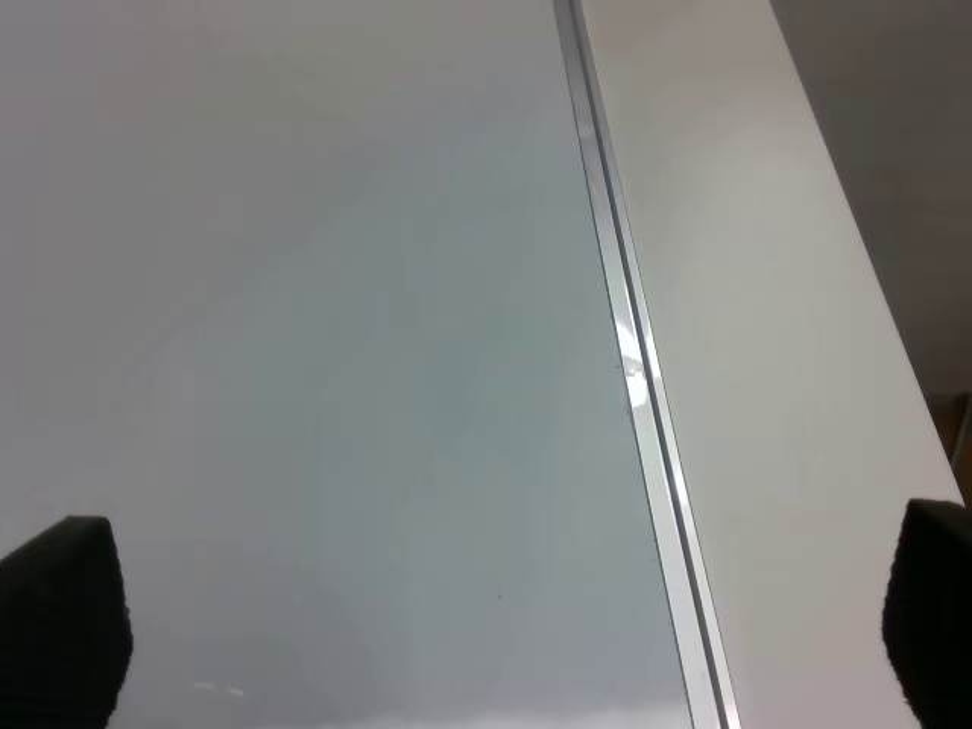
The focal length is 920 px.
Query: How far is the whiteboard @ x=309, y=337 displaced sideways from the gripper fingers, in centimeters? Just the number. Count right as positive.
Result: -8.6
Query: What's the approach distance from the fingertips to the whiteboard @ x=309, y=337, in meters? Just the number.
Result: 0.354
